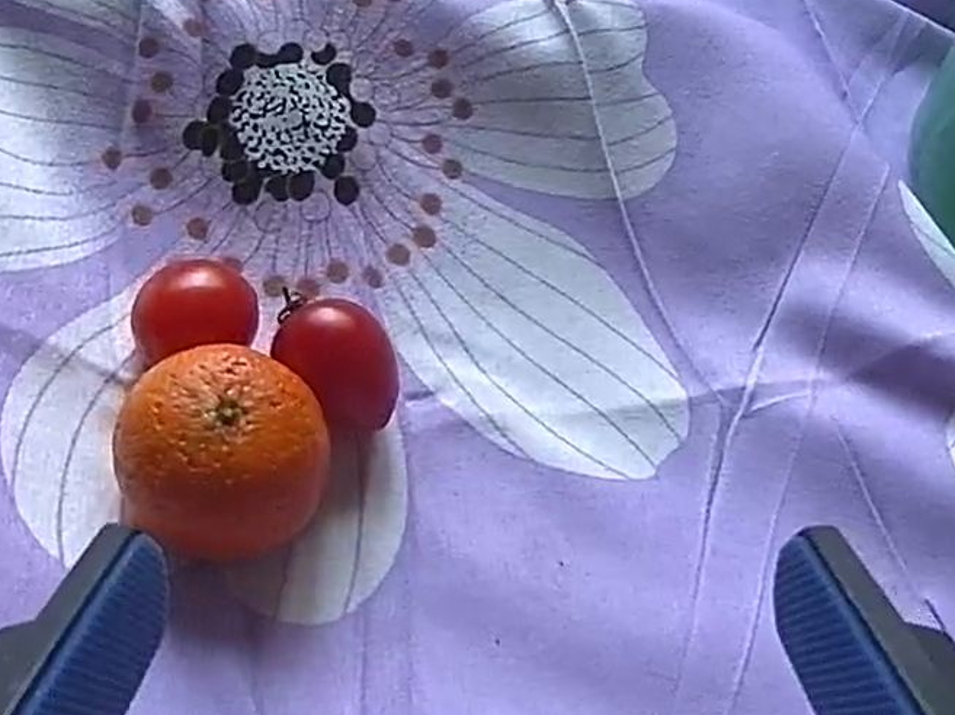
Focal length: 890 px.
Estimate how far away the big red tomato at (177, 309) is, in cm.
19.6
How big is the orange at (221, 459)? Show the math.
True span ≈ 4.1 cm
Edges: (221, 345), (221, 560)
Span in pixels = 560 - 345 = 215 px
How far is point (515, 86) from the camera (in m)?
0.254
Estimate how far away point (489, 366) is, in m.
0.220
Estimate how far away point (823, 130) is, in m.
0.268
